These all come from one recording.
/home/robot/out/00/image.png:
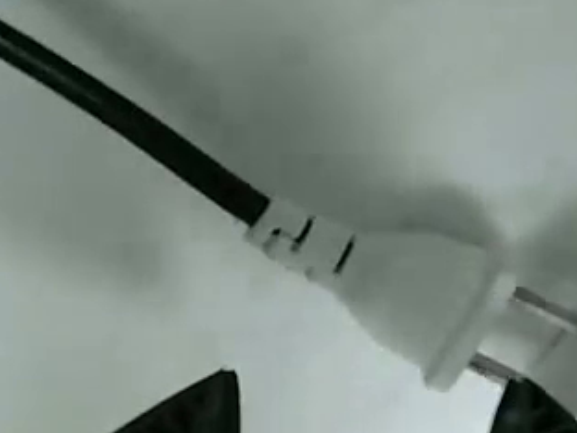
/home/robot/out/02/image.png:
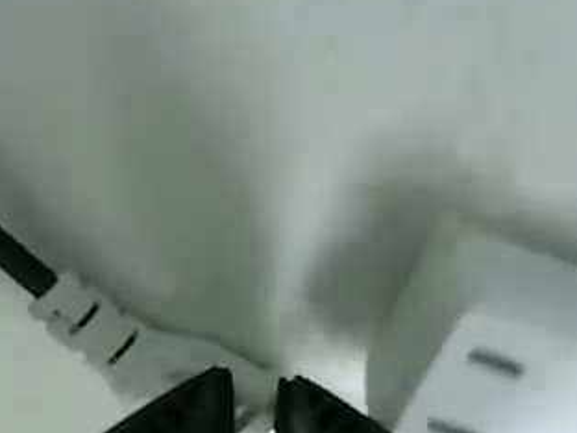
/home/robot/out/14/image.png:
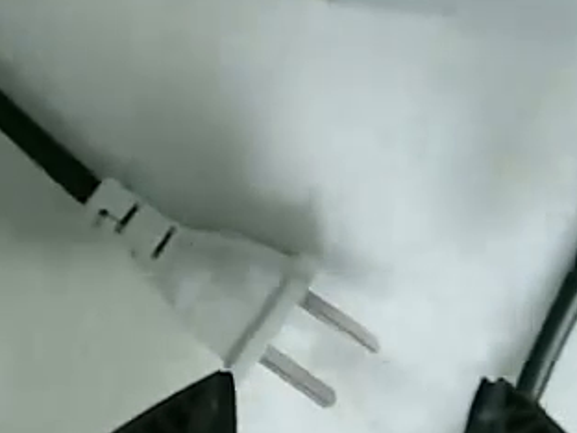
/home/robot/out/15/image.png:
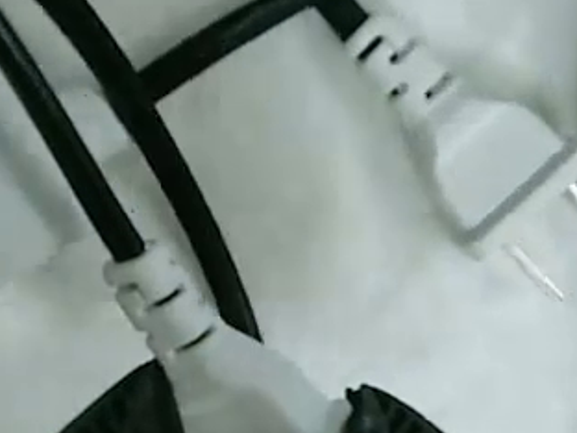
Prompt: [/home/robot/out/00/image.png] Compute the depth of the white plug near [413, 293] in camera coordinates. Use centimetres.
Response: 14.8 cm.

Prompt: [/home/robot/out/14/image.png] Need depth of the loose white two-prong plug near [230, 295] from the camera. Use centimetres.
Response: 15.1 cm.

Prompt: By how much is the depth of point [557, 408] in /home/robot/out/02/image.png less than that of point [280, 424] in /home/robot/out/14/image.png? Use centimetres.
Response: 6.2 cm.

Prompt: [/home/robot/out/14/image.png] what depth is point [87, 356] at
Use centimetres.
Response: 16.2 cm.

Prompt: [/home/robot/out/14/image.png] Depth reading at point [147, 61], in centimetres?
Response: 14.1 cm.

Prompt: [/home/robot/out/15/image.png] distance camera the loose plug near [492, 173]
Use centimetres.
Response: 13.3 cm.

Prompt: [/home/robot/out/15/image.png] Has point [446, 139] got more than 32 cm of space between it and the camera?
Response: No.

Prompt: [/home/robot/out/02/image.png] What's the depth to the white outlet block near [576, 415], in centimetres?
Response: 10.7 cm.

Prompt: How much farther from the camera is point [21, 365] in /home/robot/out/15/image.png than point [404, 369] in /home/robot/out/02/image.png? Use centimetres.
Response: 3.5 cm.

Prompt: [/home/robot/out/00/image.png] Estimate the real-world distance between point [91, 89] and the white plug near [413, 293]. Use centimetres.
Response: 6.4 cm.

